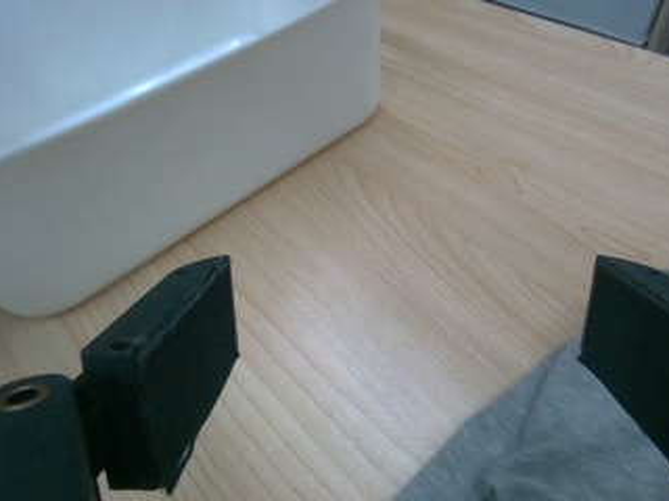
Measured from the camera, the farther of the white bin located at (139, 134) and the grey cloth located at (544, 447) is the white bin.
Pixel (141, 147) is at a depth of 0.215 m.
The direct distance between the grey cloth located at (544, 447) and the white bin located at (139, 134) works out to 0.210 m.
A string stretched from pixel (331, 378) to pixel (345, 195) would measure 0.116 m.
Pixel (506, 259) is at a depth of 0.227 m.
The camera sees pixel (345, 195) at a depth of 0.274 m.
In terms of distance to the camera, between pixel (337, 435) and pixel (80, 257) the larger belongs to pixel (80, 257).
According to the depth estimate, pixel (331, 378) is 0.203 m from the camera.
